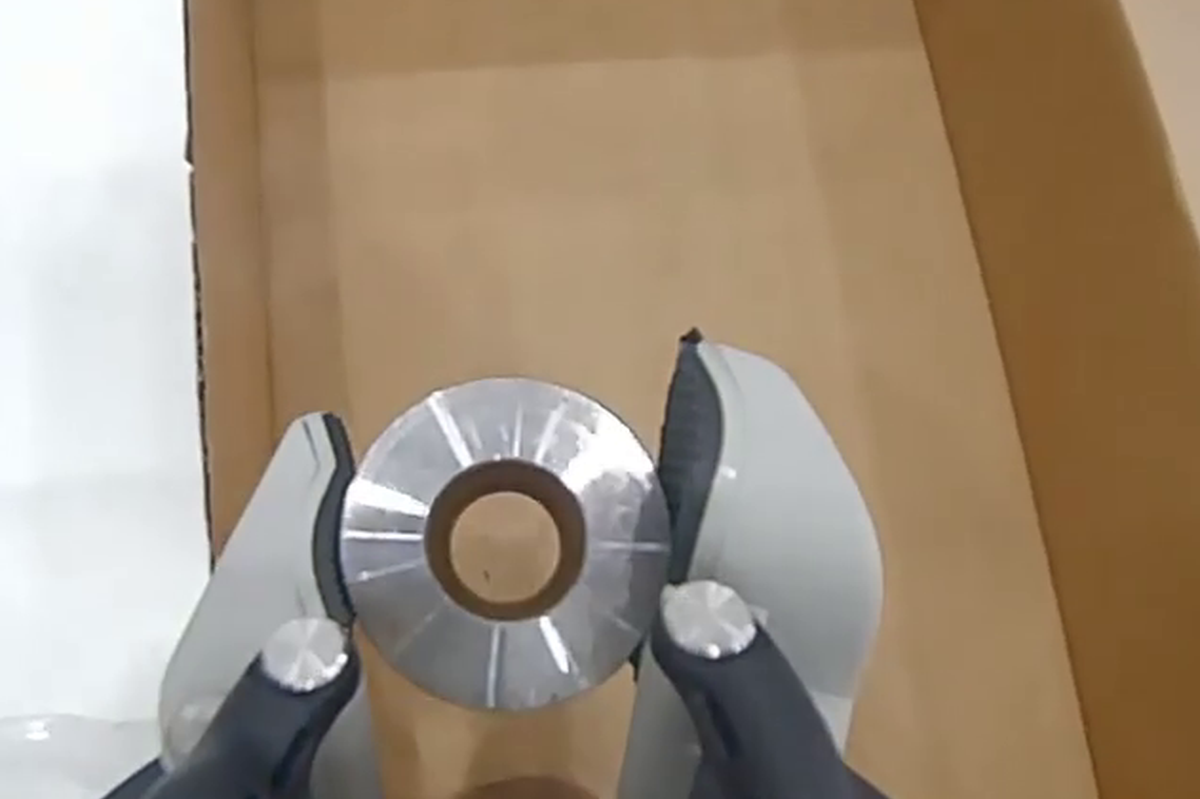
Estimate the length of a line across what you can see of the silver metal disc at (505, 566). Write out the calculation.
Actual span ≈ 4.0 cm
Opposite edges: (505, 379), (505, 710)
Span in the image = 710 - 379 = 331 px
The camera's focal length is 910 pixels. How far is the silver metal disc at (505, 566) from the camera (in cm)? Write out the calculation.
Distance from the camera = focal length · actual span / span in the image = 910 · 4.0 / 331 = 11.0 cm
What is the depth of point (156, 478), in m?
0.228
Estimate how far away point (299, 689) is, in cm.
8.5
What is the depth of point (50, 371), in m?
0.231
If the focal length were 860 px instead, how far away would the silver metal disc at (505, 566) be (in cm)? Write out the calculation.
Distance from the camera = focal length · actual span / span in the image = 860 · 4.0 / 331 = 10.4 cm
